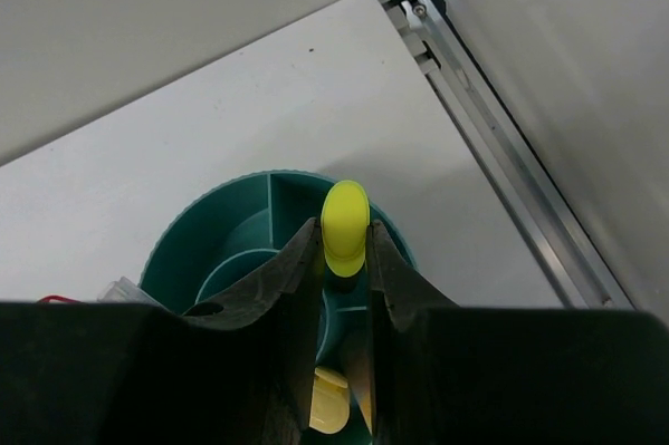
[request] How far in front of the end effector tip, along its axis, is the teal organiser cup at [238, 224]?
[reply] about 8.0 cm
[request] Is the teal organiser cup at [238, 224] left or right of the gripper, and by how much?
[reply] left: 7.6 cm
